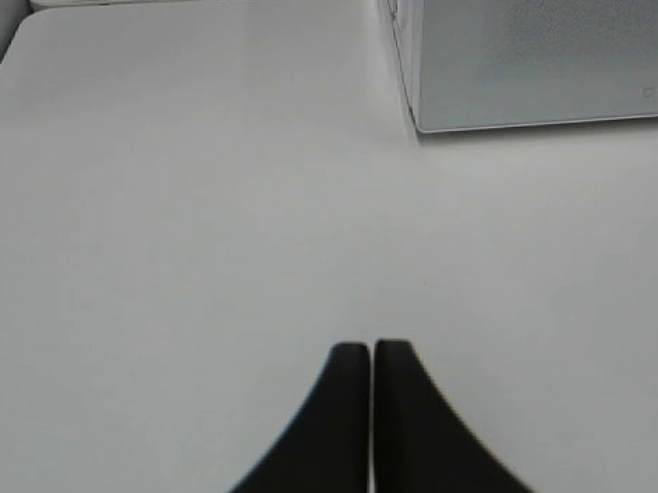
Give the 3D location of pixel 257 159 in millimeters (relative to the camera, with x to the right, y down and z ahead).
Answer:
(-55, -68, 533)

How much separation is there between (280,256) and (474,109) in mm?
178

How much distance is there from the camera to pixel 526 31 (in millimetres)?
441

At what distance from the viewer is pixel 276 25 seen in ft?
2.126

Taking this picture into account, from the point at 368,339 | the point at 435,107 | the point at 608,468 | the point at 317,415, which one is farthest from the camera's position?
the point at 435,107

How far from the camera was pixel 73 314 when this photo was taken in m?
0.452

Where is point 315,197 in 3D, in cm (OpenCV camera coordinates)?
(-1.0, -3.6, 50.3)

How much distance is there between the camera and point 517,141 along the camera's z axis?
1.713 feet

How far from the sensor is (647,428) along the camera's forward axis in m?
0.373

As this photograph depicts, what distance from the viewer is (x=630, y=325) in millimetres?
413

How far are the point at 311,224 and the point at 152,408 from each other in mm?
160

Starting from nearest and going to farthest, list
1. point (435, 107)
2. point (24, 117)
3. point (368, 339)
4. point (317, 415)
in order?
1. point (317, 415)
2. point (368, 339)
3. point (435, 107)
4. point (24, 117)

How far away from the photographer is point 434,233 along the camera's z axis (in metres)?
0.472

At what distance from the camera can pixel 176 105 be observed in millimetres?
582

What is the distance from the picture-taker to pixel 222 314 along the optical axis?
0.444 m

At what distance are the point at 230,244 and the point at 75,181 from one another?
14.0cm

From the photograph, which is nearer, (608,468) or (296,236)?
(608,468)

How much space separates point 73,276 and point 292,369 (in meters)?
0.167

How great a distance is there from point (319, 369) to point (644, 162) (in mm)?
288

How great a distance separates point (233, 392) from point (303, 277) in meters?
0.089

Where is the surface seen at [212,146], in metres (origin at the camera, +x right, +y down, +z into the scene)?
(-0.092, -0.079, 0.546)

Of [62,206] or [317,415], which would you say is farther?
[62,206]

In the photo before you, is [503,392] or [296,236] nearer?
[503,392]
